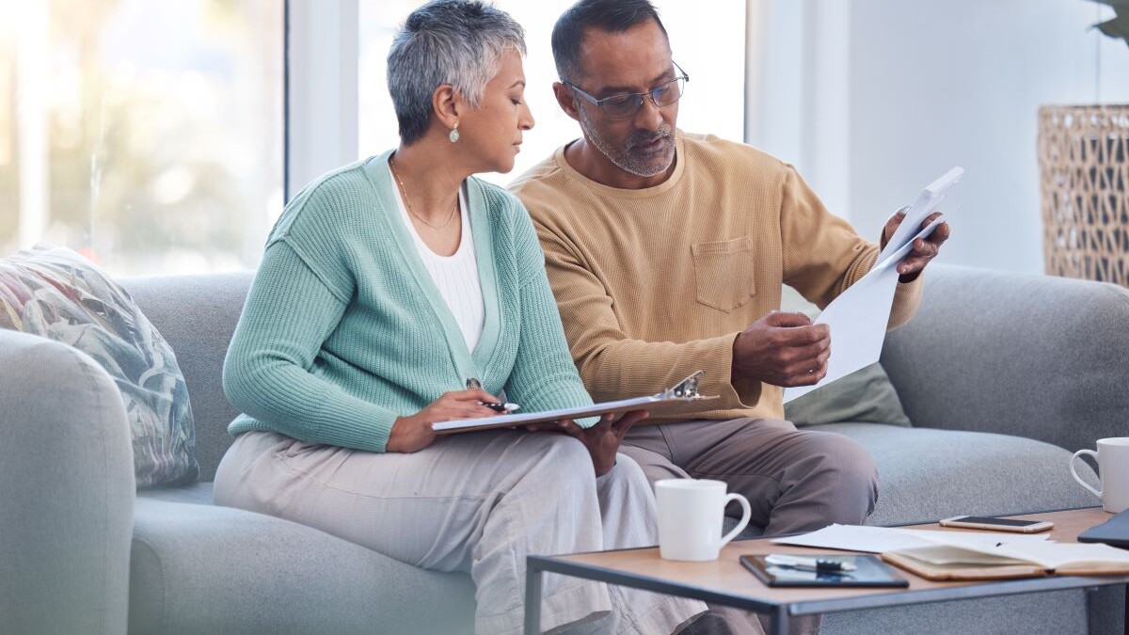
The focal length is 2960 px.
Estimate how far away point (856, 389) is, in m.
4.828
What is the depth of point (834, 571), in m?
3.381
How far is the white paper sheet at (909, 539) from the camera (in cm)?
359.9
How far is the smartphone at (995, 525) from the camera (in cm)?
371.5
